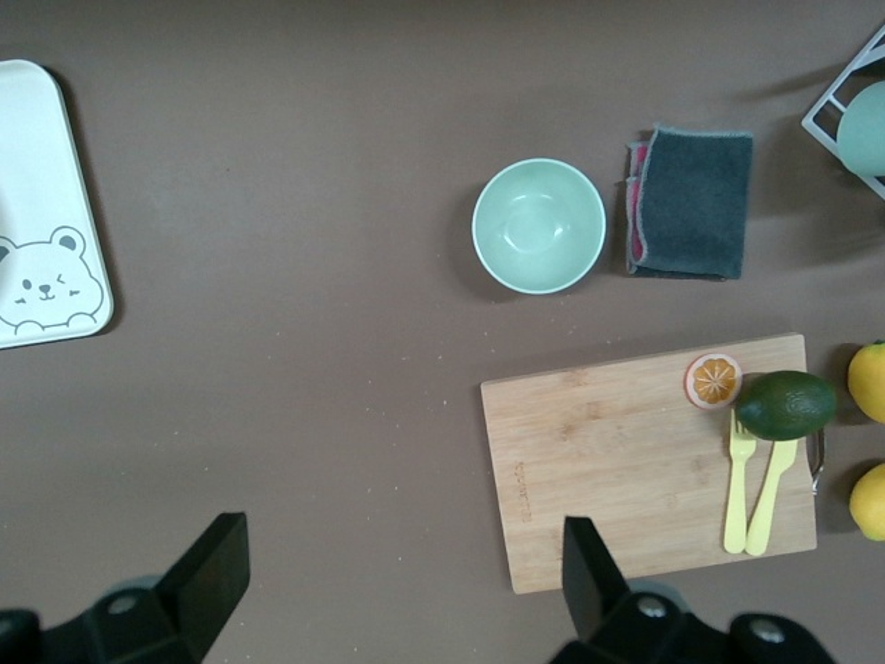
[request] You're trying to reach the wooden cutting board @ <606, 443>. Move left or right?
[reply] right
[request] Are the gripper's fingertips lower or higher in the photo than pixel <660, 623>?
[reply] higher
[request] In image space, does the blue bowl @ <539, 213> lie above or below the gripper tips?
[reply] above
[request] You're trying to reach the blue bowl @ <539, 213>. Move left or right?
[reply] right
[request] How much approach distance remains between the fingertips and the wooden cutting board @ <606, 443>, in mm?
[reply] 375mm
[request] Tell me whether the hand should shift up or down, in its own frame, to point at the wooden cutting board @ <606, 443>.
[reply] down
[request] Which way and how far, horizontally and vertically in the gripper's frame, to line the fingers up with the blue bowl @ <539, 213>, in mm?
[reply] right: 105mm, up: 134mm
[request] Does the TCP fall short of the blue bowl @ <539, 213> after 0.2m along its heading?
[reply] yes
